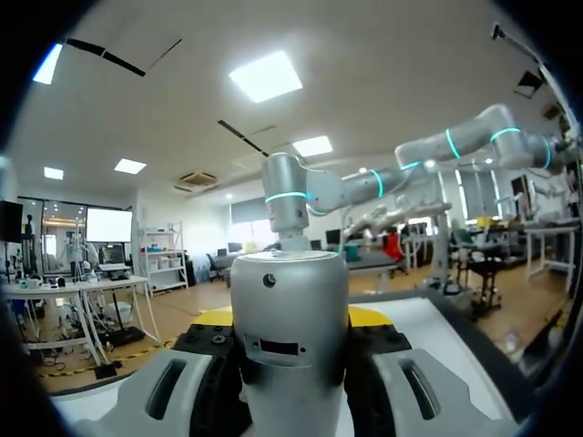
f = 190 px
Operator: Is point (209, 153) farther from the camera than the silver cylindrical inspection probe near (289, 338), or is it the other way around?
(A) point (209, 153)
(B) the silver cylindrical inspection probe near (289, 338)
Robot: (A) point (209, 153)
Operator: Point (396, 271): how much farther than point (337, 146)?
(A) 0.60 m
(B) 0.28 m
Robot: (A) 0.60 m
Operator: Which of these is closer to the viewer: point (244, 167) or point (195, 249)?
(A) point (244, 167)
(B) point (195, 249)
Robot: (A) point (244, 167)
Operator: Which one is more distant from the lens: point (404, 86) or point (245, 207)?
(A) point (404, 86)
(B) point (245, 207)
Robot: (B) point (245, 207)
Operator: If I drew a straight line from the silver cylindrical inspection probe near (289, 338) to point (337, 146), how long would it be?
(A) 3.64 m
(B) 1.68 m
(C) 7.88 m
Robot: (A) 3.64 m
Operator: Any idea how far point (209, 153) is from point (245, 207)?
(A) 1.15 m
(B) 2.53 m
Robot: (B) 2.53 m
